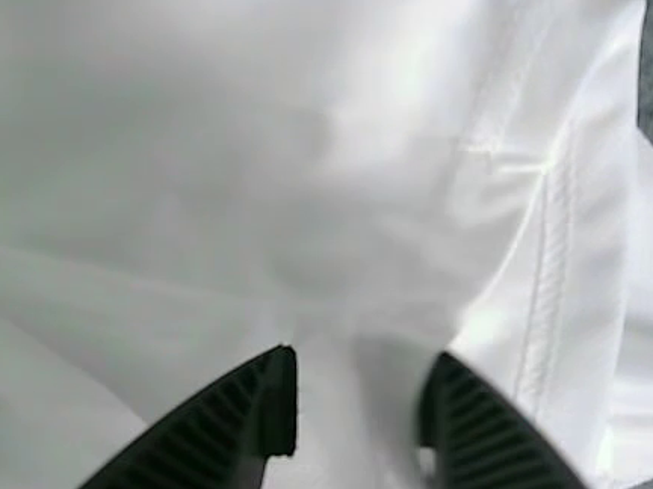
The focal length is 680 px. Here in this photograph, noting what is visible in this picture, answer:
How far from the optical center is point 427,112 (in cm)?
14.6

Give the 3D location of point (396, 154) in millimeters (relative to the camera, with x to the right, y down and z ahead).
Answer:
(15, -19, 147)

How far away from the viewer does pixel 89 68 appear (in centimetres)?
15.1

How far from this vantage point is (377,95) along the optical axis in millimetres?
145

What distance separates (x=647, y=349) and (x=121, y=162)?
121 mm

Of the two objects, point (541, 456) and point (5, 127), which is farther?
point (5, 127)

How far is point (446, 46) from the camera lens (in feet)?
0.470

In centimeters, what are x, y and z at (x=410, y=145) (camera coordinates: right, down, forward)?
(1.8, -2.1, 14.7)

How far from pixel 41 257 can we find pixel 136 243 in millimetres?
22

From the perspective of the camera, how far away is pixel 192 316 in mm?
156

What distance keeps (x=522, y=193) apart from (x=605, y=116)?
2.4 centimetres

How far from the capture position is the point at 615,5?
0.488 ft

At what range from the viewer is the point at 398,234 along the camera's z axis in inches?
5.85

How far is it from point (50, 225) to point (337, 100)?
69mm

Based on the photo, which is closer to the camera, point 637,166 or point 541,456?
point 541,456

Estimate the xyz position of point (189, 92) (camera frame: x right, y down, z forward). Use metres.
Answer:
(-0.029, -0.033, 0.150)

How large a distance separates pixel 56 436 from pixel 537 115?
13.3cm

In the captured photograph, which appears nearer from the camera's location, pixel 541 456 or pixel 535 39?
pixel 541 456

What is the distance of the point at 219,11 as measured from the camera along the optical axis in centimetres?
14.6

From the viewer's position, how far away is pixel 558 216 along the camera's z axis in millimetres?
144

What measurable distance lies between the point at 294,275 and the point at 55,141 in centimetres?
6.0
